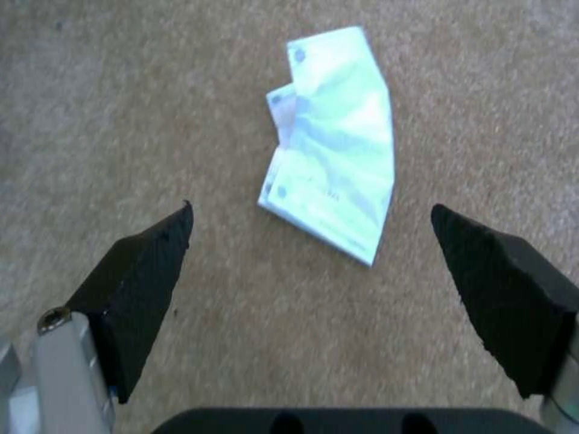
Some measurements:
Q: Does a 3.4 centimeters opening suffice to grasp the mask located at (335, 145) across its width? Reply YES or NO.
A: NO
Q: What is the depth value of the mask located at (335, 145) (cm)?
A: about 21 centimeters
